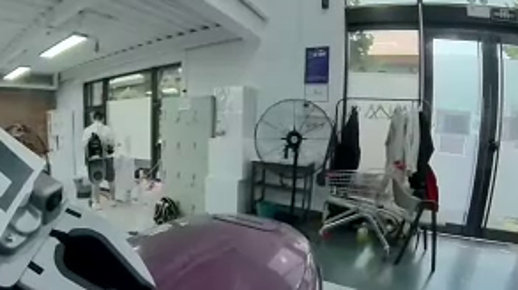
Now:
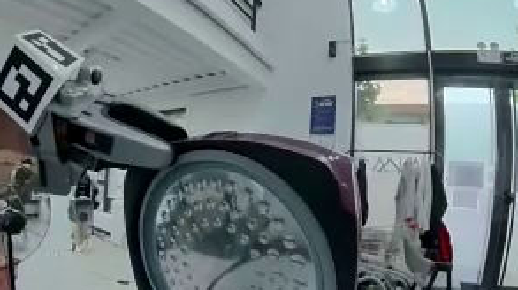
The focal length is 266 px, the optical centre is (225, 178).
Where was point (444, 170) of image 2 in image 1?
[432, 118]
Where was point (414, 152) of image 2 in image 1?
[404, 100]
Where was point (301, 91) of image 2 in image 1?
[295, 41]
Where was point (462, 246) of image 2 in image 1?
[447, 189]
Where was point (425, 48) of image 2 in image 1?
[416, 1]
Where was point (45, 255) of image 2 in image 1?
hidden
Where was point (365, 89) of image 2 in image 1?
[357, 39]
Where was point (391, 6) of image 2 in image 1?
out of view
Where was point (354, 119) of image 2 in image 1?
[347, 68]
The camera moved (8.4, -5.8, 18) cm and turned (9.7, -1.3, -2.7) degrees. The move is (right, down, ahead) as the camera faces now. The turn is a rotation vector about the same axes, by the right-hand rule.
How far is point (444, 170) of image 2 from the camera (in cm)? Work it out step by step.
In image 1: (432, 118)
Lens distortion: too large to triangulate
Depth ≈ 248.1 cm
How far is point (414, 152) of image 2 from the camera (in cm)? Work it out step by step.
In image 1: (404, 100)
Lens distortion: too large to triangulate
Depth ≈ 256.9 cm
